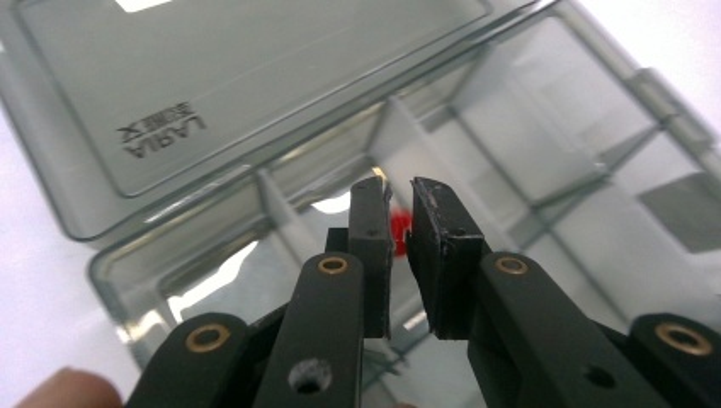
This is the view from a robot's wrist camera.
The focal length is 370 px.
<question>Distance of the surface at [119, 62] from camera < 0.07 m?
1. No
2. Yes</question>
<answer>1. No</answer>
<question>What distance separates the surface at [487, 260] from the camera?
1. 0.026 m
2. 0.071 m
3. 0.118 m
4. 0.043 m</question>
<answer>2. 0.071 m</answer>
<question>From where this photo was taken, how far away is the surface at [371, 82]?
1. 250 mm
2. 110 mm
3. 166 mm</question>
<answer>3. 166 mm</answer>
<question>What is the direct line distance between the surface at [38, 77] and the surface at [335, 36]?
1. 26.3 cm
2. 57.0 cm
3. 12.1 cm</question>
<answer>3. 12.1 cm</answer>
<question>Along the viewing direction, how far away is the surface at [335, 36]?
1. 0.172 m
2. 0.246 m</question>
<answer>1. 0.172 m</answer>
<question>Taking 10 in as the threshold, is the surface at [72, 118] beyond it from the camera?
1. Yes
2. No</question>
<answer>2. No</answer>
